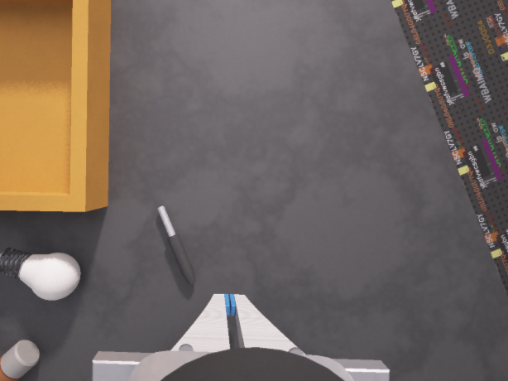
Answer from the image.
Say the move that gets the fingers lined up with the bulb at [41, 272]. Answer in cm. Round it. 9 centimetres left and 2 centimetres up
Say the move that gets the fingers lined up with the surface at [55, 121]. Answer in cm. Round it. 10 centimetres left and 10 centimetres up
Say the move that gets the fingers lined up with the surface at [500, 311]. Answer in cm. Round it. 16 centimetres right and 1 centimetre down
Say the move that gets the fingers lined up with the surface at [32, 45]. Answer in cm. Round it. 11 centimetres left and 14 centimetres up
